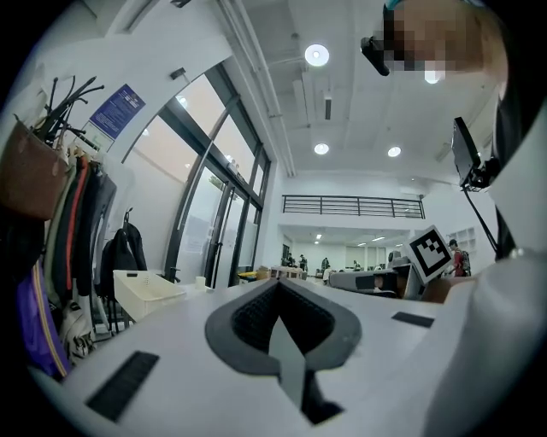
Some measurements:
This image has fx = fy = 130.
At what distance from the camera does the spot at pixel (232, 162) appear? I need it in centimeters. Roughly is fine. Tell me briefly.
Its depth is about 244cm.

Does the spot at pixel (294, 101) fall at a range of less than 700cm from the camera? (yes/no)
Yes

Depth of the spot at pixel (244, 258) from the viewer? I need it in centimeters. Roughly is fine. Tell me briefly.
324cm or so.

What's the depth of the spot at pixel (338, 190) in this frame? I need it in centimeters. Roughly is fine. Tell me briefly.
Its depth is about 488cm.

